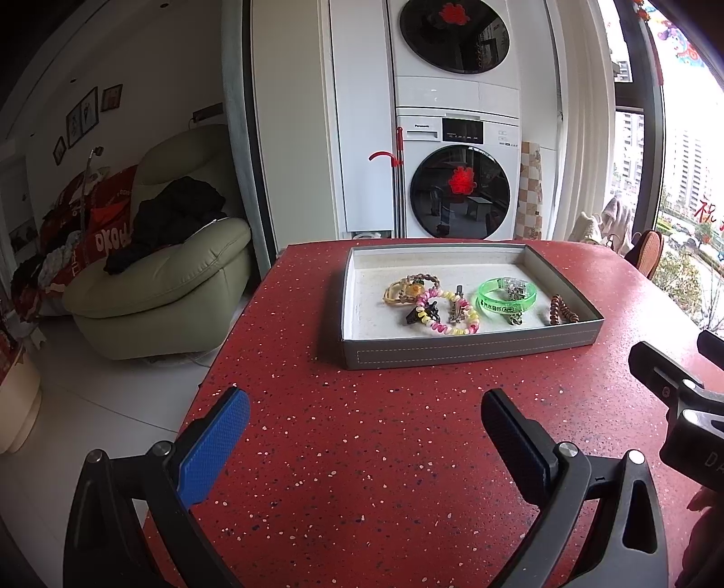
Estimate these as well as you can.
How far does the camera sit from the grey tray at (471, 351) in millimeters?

239 mm

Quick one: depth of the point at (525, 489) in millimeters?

60 mm

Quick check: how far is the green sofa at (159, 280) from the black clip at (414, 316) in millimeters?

870 mm

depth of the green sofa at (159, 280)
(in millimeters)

743 mm

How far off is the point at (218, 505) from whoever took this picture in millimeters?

145 mm

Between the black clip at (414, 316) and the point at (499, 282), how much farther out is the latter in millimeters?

44 mm

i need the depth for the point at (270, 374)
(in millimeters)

259 mm

